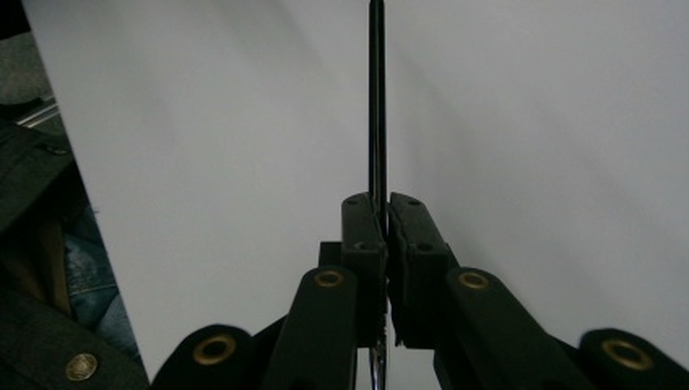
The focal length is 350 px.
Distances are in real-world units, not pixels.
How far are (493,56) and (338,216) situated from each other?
120 millimetres

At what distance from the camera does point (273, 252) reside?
0.556ft

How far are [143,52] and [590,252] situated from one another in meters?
0.274

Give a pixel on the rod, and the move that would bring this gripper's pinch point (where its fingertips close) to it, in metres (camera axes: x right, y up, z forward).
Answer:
[376,98], offset (0.000, 0.033, -0.014)

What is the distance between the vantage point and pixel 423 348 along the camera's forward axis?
0.077 m

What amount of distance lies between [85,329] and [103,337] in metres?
0.013

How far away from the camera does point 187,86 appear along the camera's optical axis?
213 mm

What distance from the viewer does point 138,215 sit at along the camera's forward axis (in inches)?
7.38

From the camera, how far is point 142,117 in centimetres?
21.0

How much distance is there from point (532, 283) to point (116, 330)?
0.274 m

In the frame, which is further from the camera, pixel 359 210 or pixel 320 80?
pixel 320 80

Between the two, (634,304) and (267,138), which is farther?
(267,138)

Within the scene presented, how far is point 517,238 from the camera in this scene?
0.155m

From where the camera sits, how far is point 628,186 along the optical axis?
6.13 inches

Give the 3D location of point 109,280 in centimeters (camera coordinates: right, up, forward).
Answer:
(-18.8, -6.8, 28.0)

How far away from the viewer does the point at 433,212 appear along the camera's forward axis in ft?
0.540

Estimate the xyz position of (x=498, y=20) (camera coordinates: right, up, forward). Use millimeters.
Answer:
(86, 98, 196)

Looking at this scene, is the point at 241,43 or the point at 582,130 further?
the point at 241,43
